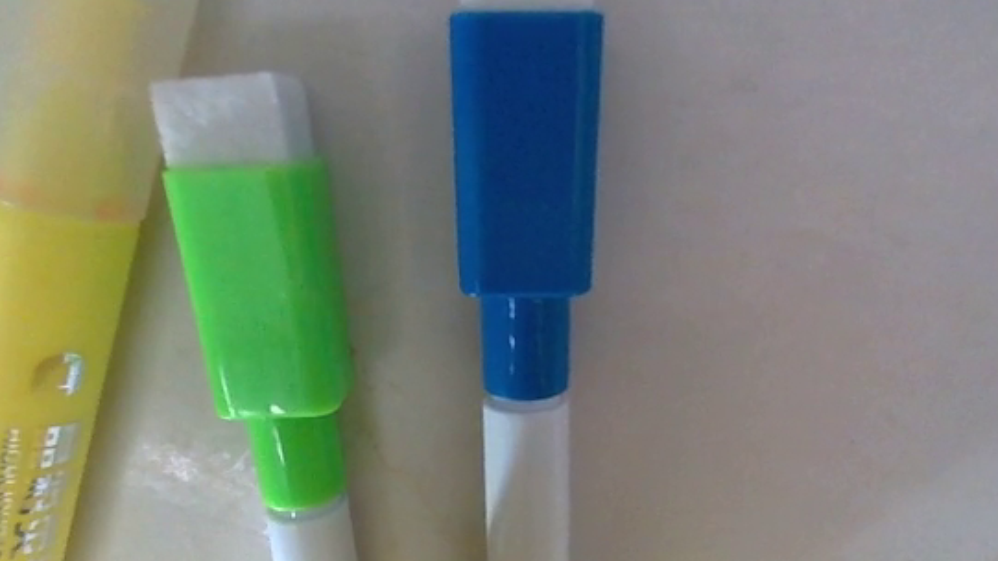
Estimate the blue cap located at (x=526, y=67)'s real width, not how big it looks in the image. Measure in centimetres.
about 1.2cm
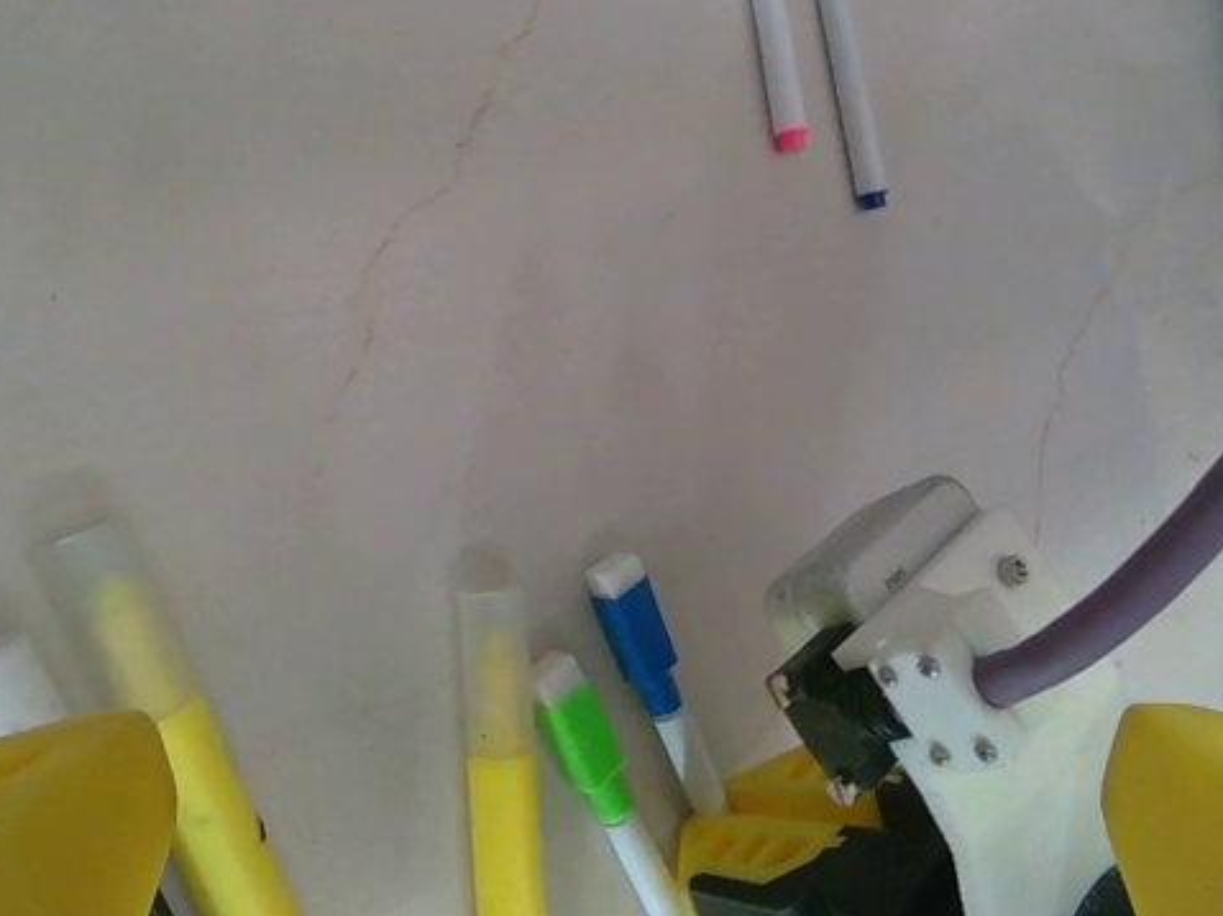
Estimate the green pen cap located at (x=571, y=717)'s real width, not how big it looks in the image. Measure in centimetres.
about 1.4cm
